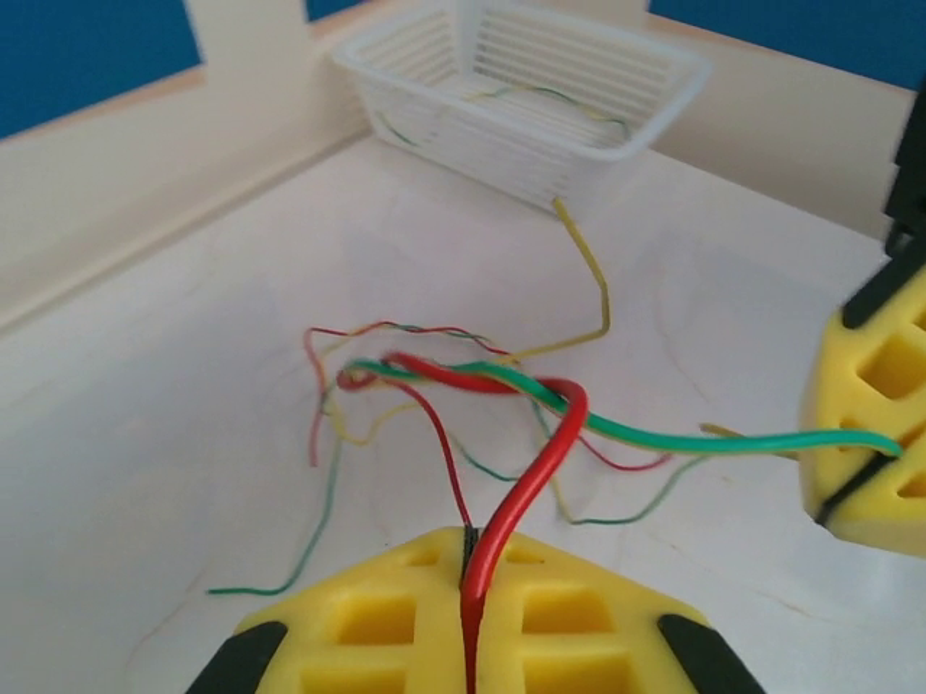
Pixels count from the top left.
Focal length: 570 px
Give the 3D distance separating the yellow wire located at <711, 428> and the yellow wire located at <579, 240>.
roughly 22.7 centimeters
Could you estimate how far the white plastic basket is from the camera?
roughly 72.6 centimeters
